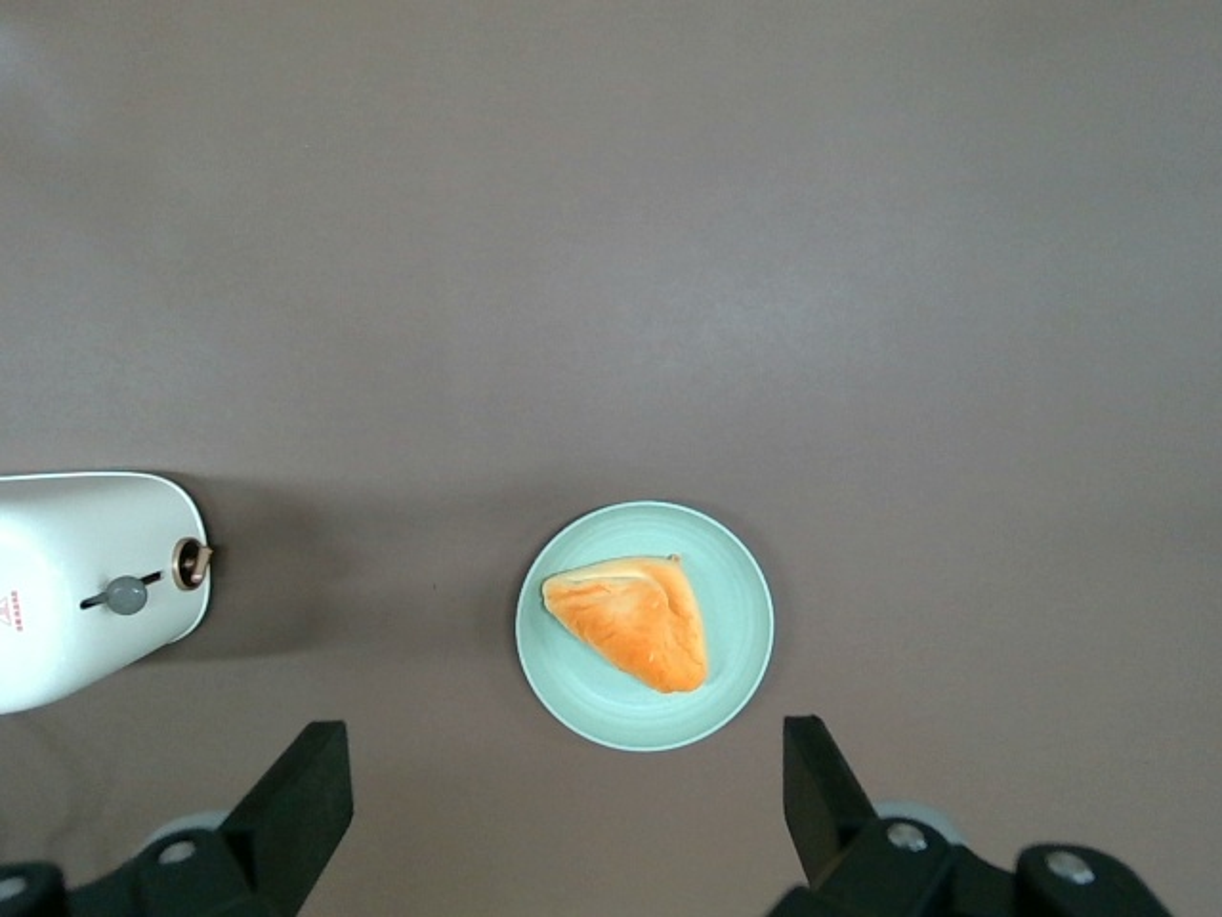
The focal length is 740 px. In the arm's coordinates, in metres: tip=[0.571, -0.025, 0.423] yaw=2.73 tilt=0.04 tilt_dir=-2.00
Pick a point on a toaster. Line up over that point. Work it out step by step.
Toaster: at (86, 595)
Where the gripper would land: (610, 478)
Gap right in the picture ≈ -0.312 m
Gap up in the picture ≈ -0.049 m
Picture right, in the arm's axes = (cos(yaw), sin(yaw)) = (cos(2.73), sin(2.73)) = (-0.916, 0.400)
Picture up, in the arm's axes = (-sin(yaw), cos(yaw)) = (-0.400, -0.916)
Move = gap right × picture right + gap up × picture up = -0.312 × (-0.916, 0.400) + (-0.049) × (-0.400, -0.916) = (0.305, -0.080) m
Goal = tip + move = (0.571, -0.025) + (0.305, -0.080) = (0.876, -0.105) m
Distance to move = √(0.305² + (-0.080)²) = 0.315 m
Already lined up (within 0.02 m)? 0.315 ≥ 0.02, so no
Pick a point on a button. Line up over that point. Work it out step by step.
Button: at (130, 598)
Where the gripper would land: (610, 478)
Gap right in the picture ≈ -0.297 m
Gap up in the picture ≈ -0.055 m
Picture right, in the arm's axes = (cos(yaw), sin(yaw)) = (cos(2.73), sin(2.73)) = (-0.916, 0.400)
Picture up, in the arm's axes = (-sin(yaw), cos(yaw)) = (-0.400, -0.916)
Move = gap right × picture right + gap up × picture up = -0.297 × (-0.916, 0.400) + (-0.055) × (-0.400, -0.916) = (0.294, -0.068) m
Goal = tip + move = (0.571, -0.025) + (0.294, -0.068) = (0.865, -0.093) m
Distance to move = √(0.294² + (-0.068)²) = 0.302 m
Already lined up (within 0.02 m)? 0.302 ≥ 0.02, so no
